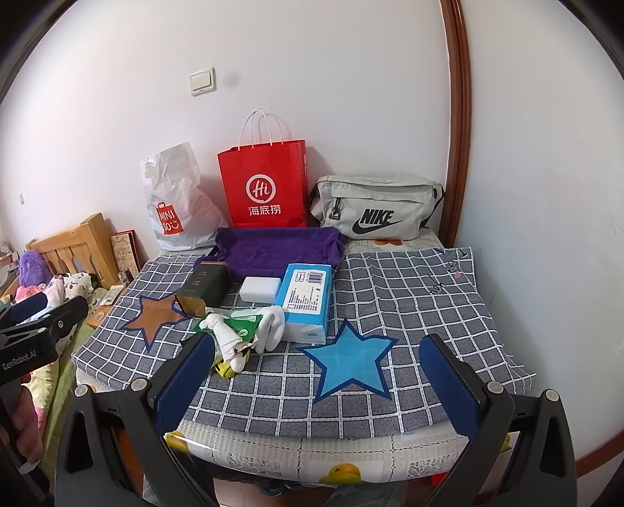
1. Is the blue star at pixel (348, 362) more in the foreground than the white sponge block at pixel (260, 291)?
Yes.
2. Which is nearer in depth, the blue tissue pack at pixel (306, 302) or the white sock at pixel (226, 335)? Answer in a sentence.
Between the blue tissue pack at pixel (306, 302) and the white sock at pixel (226, 335), the one that comes first in depth is the white sock.
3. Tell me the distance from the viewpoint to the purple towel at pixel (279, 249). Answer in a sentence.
The z-distance from the camera to the purple towel at pixel (279, 249) is 65.0 centimetres.
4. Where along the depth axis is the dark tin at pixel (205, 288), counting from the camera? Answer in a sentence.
The picture puts the dark tin at pixel (205, 288) at a depth of 43.7 centimetres.
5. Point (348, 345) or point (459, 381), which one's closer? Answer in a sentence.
Looking at point (459, 381) and point (348, 345), what sits nearer the lens is point (459, 381).
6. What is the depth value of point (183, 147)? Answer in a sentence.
Relative to the camera, point (183, 147) sits at a depth of 50.5 centimetres.
